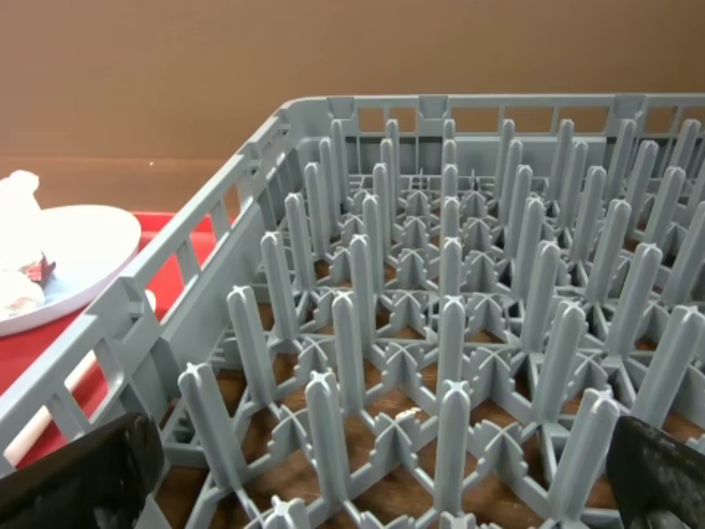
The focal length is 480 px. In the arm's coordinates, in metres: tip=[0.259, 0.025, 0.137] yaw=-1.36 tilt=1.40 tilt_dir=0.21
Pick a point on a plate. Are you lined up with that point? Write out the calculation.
Plate: pixel (77, 250)
Spot straight below the gripper: below the image
Offset right in the image ≈ -0.284 m
Offset up in the image ≈ 0.306 m
Image right, in the arm's axes = (cos(yaw), sin(yaw)) = (cos(-1.36), sin(-1.36)) = (0.209, -0.978)
Image up, in the arm's axes = (-sin(yaw), cos(yaw)) = (0.978, 0.209)
Move = offset right × image right + offset up × image up = -0.284 × (0.209, -0.978) + 0.306 × (0.978, 0.209) = (0.240, 0.342) m
Target = tip + move = (0.259, 0.025) + (0.240, 0.342) = (0.499, 0.367) m
Length of the move = √(0.240² + 0.342²) = 0.418 m
Lined up (within 0.02 m)? 0.418 ≥ 0.02, so no
